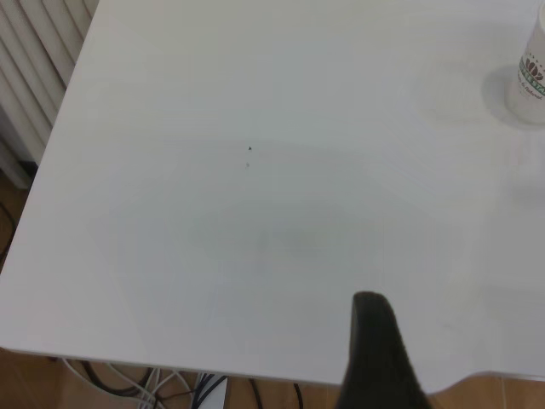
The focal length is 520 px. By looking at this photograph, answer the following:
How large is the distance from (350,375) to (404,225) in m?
0.435

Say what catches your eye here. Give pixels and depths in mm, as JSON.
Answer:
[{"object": "white ribbed radiator", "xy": [33, 59], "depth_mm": 944}]

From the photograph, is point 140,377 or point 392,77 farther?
point 140,377

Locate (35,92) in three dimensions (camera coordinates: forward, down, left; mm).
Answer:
(1003, -226, 462)

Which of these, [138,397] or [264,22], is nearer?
[264,22]

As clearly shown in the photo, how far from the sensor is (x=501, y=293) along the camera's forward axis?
48.1 cm

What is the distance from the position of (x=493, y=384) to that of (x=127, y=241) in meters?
0.738

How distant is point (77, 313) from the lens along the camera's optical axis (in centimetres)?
46.6

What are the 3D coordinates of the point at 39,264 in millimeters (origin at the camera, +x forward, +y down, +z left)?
(487, 50, 220)

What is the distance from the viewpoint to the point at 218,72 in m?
0.593

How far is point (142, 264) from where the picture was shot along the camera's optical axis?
0.488m

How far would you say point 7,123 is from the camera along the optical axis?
110.2cm

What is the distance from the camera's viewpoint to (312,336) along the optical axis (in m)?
0.460

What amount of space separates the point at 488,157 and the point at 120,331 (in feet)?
1.314

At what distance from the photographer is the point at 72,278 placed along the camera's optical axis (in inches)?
18.93

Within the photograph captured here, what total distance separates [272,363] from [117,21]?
0.437 metres

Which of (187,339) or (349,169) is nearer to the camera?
(187,339)

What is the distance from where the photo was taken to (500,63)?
0.603 metres
